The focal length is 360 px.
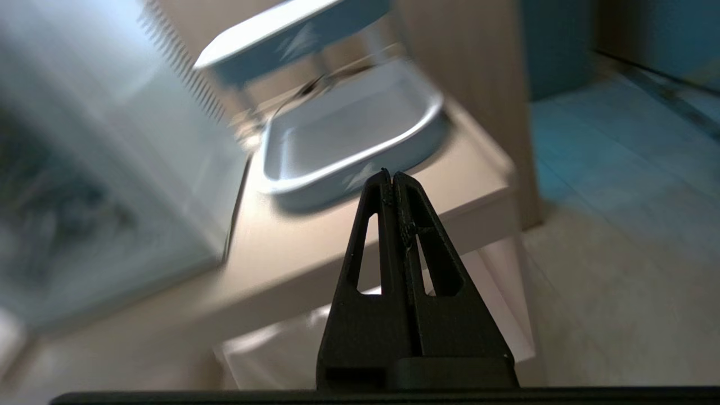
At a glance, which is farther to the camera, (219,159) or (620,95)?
(620,95)

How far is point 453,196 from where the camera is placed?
504 millimetres

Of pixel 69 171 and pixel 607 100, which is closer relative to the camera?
pixel 69 171

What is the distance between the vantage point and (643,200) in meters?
1.39

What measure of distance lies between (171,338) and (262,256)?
0.18 m

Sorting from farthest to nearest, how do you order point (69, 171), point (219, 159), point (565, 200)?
point (565, 200) → point (219, 159) → point (69, 171)

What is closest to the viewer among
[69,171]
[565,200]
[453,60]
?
[69,171]

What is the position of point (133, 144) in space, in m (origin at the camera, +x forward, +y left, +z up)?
(0.490, 0.306, 0.080)

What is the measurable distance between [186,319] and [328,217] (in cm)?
25.5

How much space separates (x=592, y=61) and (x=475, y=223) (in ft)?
6.62

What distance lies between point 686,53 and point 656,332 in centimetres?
133.9

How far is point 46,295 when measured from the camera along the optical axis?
0.59 m

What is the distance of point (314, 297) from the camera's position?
54.8cm

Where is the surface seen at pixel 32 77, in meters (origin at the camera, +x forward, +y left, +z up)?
(0.400, 0.360, 0.139)

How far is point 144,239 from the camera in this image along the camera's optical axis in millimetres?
551

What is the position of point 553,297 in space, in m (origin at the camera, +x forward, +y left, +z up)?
(1.276, -0.665, -0.324)

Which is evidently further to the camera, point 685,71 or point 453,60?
point 685,71

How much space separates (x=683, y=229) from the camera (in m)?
1.26

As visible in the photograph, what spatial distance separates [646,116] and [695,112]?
0.563 ft

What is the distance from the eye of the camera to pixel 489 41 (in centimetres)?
104.0

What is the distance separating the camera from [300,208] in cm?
60.6

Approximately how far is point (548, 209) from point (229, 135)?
4.268 ft

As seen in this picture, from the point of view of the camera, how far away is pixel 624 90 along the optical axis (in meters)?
1.82
